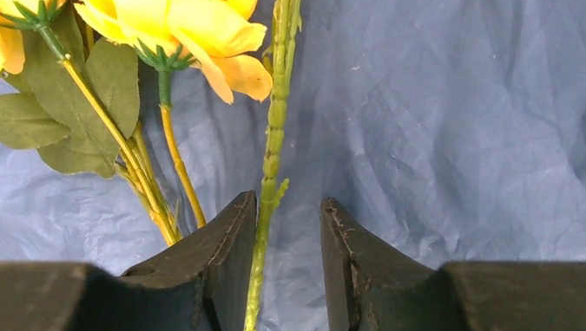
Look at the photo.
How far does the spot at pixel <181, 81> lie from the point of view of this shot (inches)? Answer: Roughly 5.9 in.
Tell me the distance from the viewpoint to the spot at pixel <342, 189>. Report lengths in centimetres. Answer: 14.1 cm or so.
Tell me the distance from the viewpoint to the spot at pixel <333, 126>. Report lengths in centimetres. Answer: About 13.8 cm.
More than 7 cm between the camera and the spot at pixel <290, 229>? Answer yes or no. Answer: yes
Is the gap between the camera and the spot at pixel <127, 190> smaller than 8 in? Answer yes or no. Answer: yes
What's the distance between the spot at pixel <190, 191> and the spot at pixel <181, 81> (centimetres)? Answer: Straight line: 4.4 cm.
